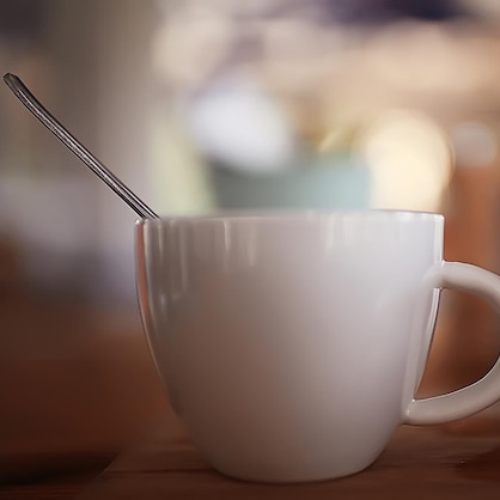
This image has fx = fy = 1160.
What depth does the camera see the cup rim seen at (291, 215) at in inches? It's about 12.5 inches away.
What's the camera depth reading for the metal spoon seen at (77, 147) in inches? The camera is 14.4 inches from the metal spoon seen at (77, 147).
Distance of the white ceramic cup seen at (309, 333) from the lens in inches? About 12.6 inches.
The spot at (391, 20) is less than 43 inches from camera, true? yes
